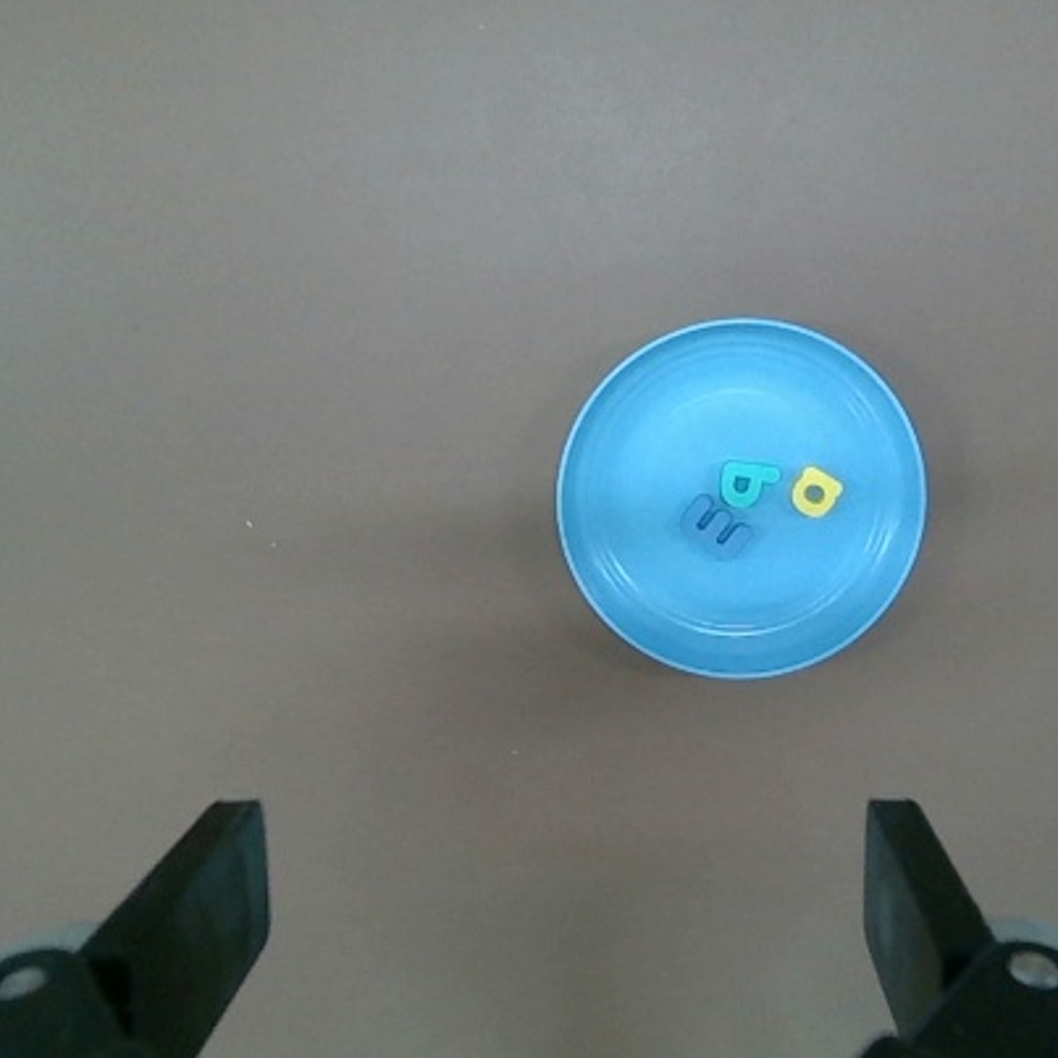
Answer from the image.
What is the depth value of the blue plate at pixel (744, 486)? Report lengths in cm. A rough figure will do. That's 56 cm.
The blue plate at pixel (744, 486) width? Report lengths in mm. About 196 mm across.
